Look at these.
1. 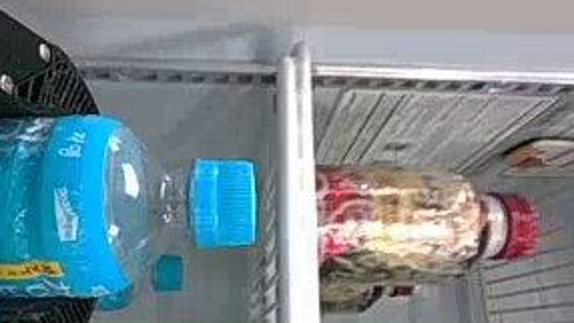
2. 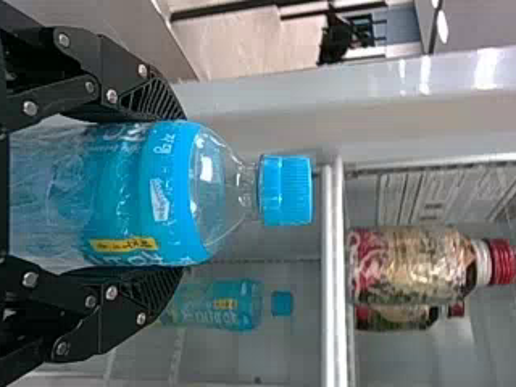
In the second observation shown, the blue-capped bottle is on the left.
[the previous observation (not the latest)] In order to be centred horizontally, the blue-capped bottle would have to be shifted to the right.
